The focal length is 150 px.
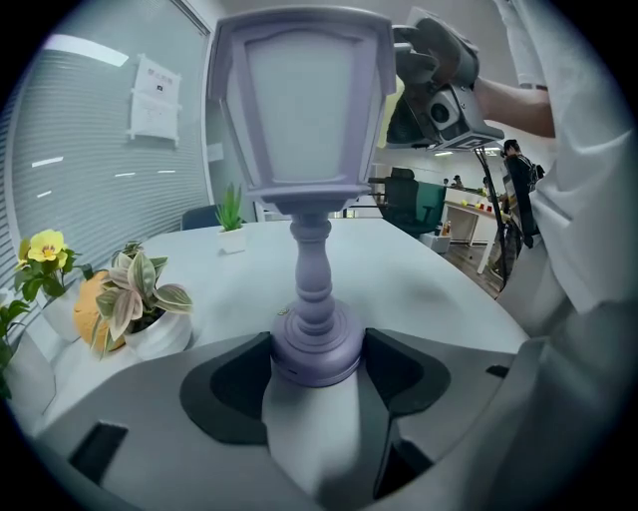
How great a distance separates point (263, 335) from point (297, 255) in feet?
0.618

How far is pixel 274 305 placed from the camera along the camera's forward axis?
154 mm

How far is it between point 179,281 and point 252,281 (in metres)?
0.134

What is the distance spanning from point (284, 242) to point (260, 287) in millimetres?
164

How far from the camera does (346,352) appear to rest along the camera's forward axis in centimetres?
8.0

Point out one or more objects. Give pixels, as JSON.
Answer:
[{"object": "lilac lamp", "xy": [299, 110]}, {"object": "variegated plant", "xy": [135, 288]}]

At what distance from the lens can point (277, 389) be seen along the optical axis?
7.9 cm

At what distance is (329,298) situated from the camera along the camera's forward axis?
7.7cm

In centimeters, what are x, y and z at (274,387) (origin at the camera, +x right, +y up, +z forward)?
(-3.0, -8.9, 8.0)

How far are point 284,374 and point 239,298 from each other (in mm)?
111

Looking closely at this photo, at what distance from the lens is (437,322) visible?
11.9cm

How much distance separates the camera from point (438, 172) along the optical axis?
276.0 cm

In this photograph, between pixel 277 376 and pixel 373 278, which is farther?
pixel 373 278

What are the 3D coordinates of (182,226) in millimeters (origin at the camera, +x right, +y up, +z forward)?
(-733, 164, 635)

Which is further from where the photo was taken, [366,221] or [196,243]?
[366,221]

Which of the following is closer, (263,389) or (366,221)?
(263,389)

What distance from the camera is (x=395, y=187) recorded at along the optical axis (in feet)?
5.928

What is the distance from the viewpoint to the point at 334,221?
0.484m
